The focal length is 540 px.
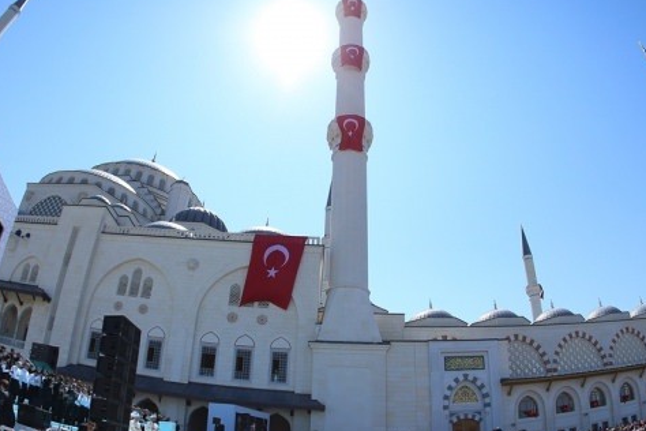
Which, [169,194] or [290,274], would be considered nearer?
[290,274]

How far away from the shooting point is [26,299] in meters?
27.9

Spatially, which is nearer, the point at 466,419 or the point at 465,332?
the point at 466,419

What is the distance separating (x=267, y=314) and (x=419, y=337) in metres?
8.73

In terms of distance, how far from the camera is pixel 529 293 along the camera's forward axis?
42.3 m

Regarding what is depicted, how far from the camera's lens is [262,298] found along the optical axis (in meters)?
27.0

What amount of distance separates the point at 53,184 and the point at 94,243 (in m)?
9.42

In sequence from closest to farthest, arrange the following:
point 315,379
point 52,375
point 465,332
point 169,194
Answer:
1. point 52,375
2. point 315,379
3. point 465,332
4. point 169,194

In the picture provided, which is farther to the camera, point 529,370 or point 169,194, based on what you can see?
point 169,194

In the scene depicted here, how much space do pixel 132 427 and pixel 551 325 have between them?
23.2 metres

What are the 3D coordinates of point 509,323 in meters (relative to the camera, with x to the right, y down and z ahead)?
(10.79, 6.28, 30.91)

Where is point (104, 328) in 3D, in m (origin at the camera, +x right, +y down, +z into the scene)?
(-3.31, 1.71, 8.37)

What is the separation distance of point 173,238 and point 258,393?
9.12m

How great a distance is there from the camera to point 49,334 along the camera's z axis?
26.5m

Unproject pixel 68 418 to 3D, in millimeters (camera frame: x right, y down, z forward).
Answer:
(-5939, 4753, 12931)

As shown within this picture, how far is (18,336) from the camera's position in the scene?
27.9m

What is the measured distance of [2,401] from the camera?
29.5 feet

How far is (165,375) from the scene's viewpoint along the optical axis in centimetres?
2594

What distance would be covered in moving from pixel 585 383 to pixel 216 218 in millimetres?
24639

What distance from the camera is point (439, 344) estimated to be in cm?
2604

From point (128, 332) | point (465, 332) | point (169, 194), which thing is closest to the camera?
point (128, 332)

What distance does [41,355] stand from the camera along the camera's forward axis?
62.8 feet

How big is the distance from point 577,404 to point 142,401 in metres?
21.5
